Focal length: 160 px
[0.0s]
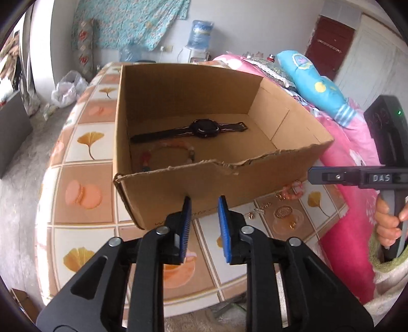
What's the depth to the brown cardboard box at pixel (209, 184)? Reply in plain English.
From where the picture was taken, the brown cardboard box at pixel (209, 184) is about 11.8 centimetres away.
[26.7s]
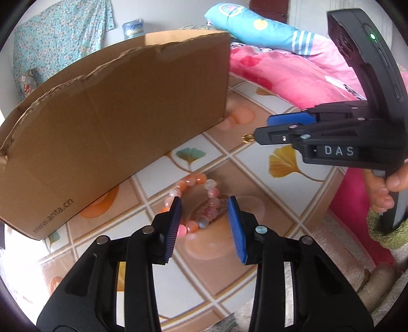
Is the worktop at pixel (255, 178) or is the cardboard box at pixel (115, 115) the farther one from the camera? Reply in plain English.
Comparing the cardboard box at pixel (115, 115) and the worktop at pixel (255, 178), the more distant object is the worktop.
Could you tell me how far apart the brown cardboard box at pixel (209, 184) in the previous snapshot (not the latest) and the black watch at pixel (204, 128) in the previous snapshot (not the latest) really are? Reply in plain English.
As the crow flies, the brown cardboard box at pixel (209, 184) in the previous snapshot (not the latest) to the black watch at pixel (204, 128) in the previous snapshot (not the latest) is 18.6 centimetres.
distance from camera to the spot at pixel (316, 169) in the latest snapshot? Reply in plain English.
The z-distance from the camera to the spot at pixel (316, 169) in the latest snapshot is 14.8 centimetres.
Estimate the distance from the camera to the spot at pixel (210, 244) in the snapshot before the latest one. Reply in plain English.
Seen from the camera, the spot at pixel (210, 244) in the snapshot before the latest one lies at a depth of 17.1 centimetres.
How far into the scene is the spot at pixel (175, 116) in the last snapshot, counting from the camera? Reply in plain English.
The depth at the spot at pixel (175, 116) in the last snapshot is 14.3 centimetres.
